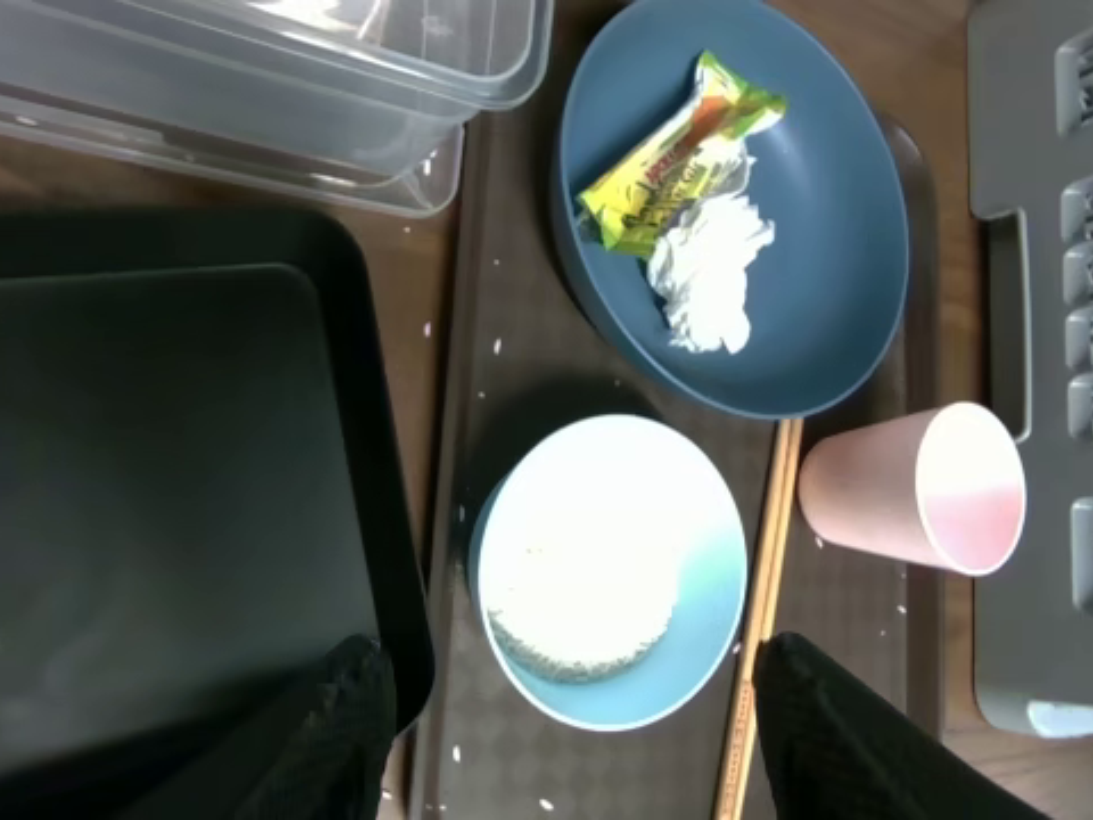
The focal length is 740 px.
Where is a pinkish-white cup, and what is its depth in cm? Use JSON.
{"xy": [914, 490], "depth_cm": 31.6}
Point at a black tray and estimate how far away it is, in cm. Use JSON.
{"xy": [110, 513], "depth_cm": 25.1}
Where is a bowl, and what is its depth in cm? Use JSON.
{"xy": [827, 276], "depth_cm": 39.4}
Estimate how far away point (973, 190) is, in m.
0.492
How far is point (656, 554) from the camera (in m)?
0.328
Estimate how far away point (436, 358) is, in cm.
31.2
